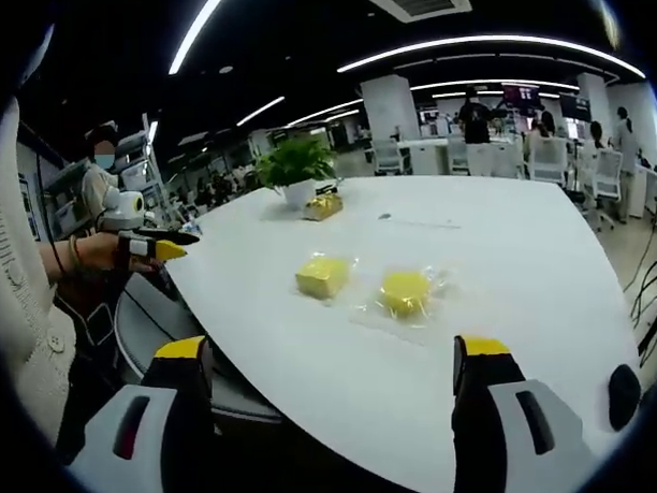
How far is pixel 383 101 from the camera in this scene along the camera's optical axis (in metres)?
4.59

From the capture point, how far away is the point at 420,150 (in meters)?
2.85

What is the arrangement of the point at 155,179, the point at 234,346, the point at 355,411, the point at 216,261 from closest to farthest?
the point at 355,411, the point at 234,346, the point at 216,261, the point at 155,179

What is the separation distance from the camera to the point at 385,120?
4765mm

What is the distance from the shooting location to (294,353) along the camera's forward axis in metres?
0.32

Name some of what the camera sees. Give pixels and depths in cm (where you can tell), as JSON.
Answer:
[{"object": "round block", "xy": [406, 292], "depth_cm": 33.4}, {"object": "chair", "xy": [233, 401]}, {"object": "square block", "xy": [322, 276], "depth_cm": 42.1}, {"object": "potted plant", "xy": [297, 164], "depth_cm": 91.2}]

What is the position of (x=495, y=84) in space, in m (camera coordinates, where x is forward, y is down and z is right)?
(3.332, -3.986, 4.128)

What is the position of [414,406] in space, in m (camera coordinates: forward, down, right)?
(0.198, 0.184, 0.098)

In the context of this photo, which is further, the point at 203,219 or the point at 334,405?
the point at 203,219

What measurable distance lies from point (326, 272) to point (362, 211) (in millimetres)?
446

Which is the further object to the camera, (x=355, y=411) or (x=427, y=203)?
(x=427, y=203)

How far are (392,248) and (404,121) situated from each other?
540.3 centimetres

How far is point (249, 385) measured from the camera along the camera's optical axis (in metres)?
0.28

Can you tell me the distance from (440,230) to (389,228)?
0.495ft

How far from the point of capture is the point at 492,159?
2.15m

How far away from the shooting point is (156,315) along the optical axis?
36.1 centimetres

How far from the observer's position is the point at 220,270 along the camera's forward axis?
25.76 inches

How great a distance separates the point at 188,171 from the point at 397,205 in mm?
5818
